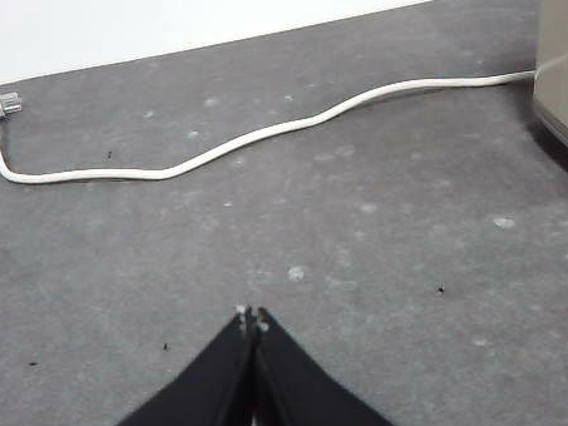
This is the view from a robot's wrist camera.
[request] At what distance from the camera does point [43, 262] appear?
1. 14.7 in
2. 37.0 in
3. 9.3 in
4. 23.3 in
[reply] 1
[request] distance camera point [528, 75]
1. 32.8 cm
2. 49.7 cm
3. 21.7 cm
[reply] 2
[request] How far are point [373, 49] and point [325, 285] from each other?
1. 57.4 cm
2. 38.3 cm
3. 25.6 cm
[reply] 2
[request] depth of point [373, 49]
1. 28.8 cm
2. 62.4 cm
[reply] 2
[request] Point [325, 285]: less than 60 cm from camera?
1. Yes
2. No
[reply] 1
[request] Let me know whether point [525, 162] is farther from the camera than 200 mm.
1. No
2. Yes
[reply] 2
